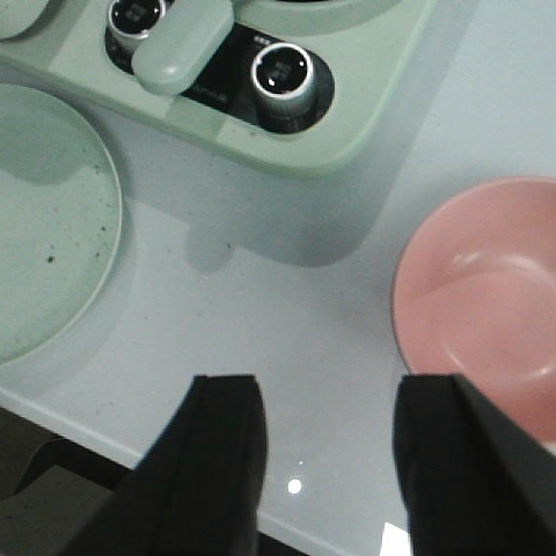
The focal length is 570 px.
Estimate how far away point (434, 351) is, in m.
0.308
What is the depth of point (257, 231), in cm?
35.9
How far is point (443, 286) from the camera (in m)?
0.327
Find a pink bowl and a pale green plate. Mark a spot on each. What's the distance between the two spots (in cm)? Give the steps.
Pink bowl: pixel (532, 292), depth ≈ 32.9 cm
Pale green plate: pixel (35, 191), depth ≈ 36.8 cm
Difference across the image ≈ 31.0 cm
Depth difference = 36.8 - 32.9 = 3.9 cm
Straight-line distance = sqrt(difference across the image^2 + depth difference^2) = sqrt(31.0^2 + 3.9^2) = 31.2 cm
